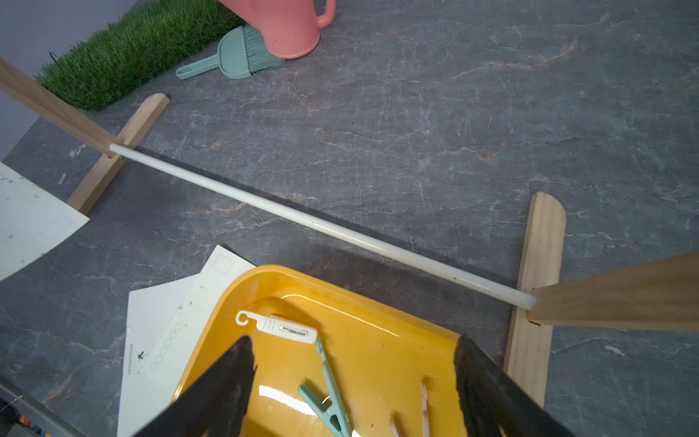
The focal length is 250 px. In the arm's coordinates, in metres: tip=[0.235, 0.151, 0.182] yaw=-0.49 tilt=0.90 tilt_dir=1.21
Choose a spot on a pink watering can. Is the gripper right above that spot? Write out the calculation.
Pink watering can: at (287, 23)
Where the gripper would land: (378, 340)
Error right in the picture ≈ -0.118 m
Error up in the picture ≈ 0.397 m
Picture right, in the arm's axes = (cos(yaw), sin(yaw)) = (cos(-0.49), sin(-0.49)) = (0.882, -0.471)
Picture up, in the arm's axes = (-sin(yaw), cos(yaw)) = (0.471, 0.882)
Move = error right * picture right + error up * picture up = -0.118 * (0.882, -0.471) + 0.397 * (0.471, 0.882) = (0.083, 0.406) m
Target = tip + move = (0.235, 0.151) + (0.083, 0.406) = (0.318, 0.557) m
Length of the move = sqrt(0.083^2 + 0.406^2) = 0.414 m
Lined up (within 0.02 m)? 0.414 >= 0.02, so no
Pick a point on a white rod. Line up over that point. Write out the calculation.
White rod: at (513, 296)
Where the gripper would land: (378, 340)
Error right in the picture ≈ 0.124 m
Error up in the picture ≈ 0.035 m
Picture right, in the arm's axes = (cos(yaw), sin(yaw)) = (cos(-0.49), sin(-0.49)) = (0.882, -0.471)
Picture up, in the arm's axes = (-sin(yaw), cos(yaw)) = (0.471, 0.882)
Move = error right * picture right + error up * picture up = 0.124 * (0.882, -0.471) + 0.035 * (0.471, 0.882) = (0.126, -0.028) m
Target = tip + move = (0.235, 0.151) + (0.126, -0.028) = (0.361, 0.123) m
Length of the move = sqrt(0.126^2 + (-0.028)^2) = 0.129 m
Lined up already (within 0.02 m)? 0.129 >= 0.02, so no
